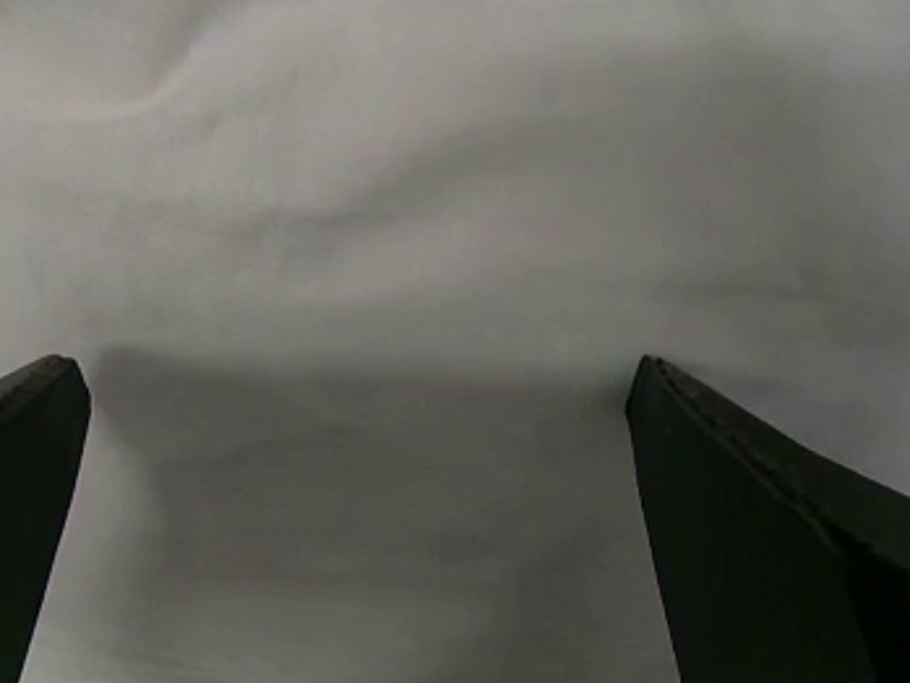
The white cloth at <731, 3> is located 7.4 centimeters from the end effector's fingertips.
